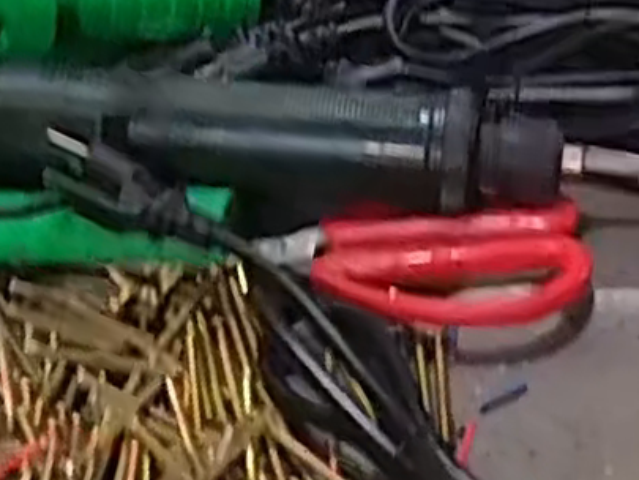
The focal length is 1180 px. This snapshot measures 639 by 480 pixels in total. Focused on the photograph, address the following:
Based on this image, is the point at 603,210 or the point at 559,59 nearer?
the point at 603,210

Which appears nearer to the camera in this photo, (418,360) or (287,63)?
(418,360)

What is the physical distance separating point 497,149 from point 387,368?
4.26 inches

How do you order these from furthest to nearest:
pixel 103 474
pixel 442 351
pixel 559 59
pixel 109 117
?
pixel 559 59 > pixel 109 117 > pixel 442 351 > pixel 103 474

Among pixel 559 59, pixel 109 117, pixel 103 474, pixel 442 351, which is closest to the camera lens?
pixel 103 474

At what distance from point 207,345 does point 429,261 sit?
7.6cm

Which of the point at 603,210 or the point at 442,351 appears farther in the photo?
the point at 603,210

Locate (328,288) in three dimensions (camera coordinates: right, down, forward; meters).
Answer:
(0.003, 0.015, 0.377)

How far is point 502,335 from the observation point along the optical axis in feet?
1.175

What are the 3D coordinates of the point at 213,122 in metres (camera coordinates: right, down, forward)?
(-0.037, -0.041, 0.414)

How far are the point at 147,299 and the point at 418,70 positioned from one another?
5.41 inches

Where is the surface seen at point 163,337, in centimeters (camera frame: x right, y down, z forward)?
(-5.0, 3.1, 38.4)

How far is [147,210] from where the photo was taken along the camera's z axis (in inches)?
14.76

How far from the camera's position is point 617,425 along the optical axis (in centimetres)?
32.8

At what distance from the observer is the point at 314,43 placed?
1.550 feet

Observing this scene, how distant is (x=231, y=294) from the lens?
38.6 cm

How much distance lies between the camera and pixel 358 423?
31.7cm

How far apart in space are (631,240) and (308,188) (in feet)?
0.373

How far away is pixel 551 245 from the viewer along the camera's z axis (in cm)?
38.4

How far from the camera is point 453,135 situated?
404 mm

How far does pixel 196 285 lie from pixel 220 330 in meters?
0.021

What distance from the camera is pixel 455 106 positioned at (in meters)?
0.404

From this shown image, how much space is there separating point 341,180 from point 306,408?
0.344 feet
